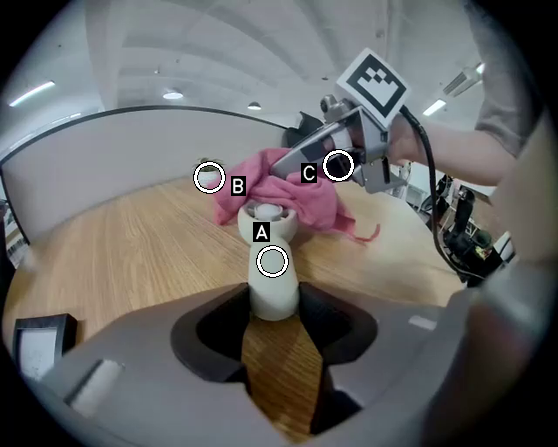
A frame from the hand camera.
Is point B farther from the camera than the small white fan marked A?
yes

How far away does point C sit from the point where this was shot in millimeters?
164 mm

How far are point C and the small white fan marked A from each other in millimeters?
154 mm

